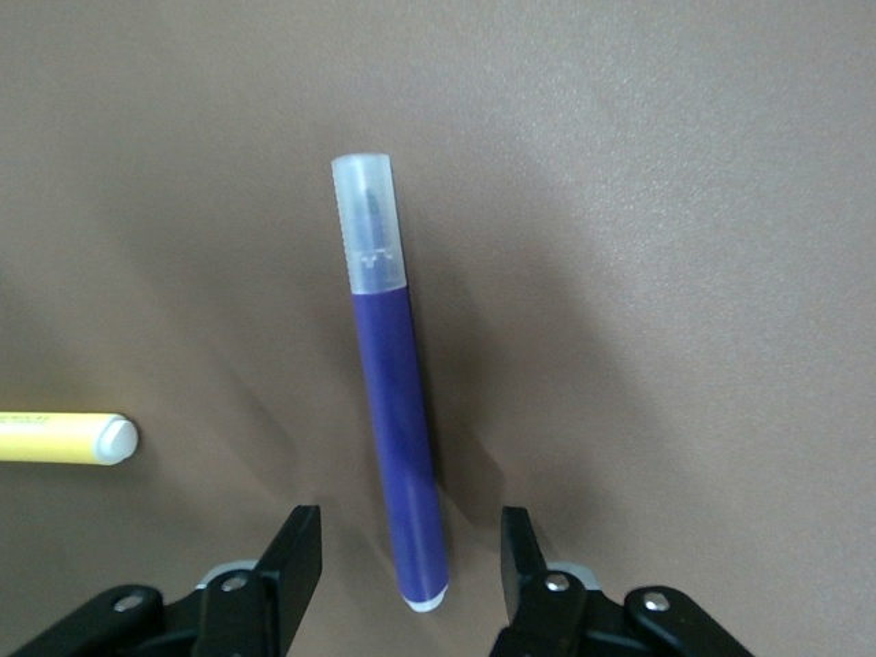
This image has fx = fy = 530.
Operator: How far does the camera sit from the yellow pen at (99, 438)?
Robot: 15.8 cm
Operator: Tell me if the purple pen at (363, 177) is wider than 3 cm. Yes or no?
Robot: no
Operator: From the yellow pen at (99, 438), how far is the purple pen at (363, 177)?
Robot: 11.2 cm
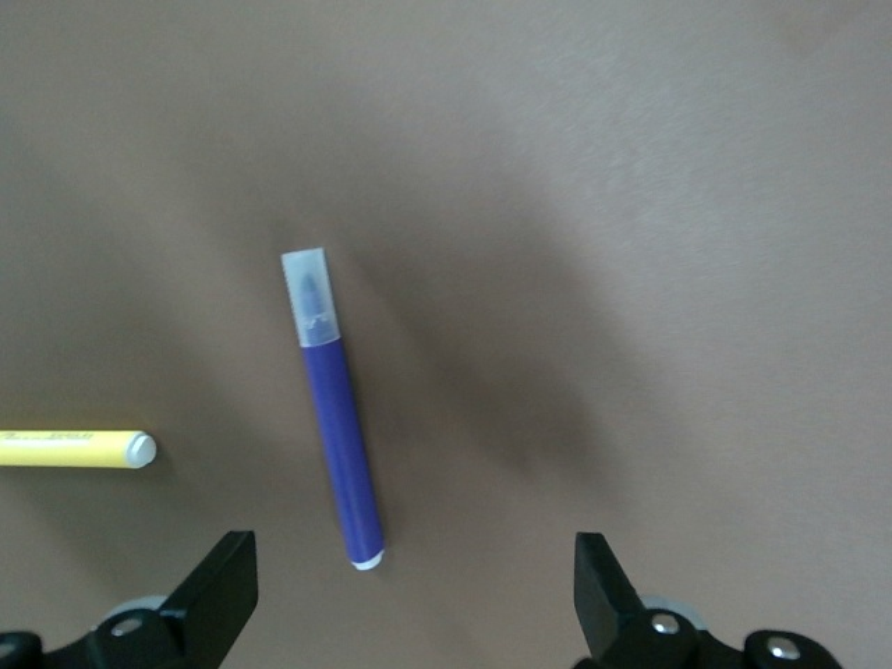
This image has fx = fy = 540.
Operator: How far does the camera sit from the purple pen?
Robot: 19.9 cm
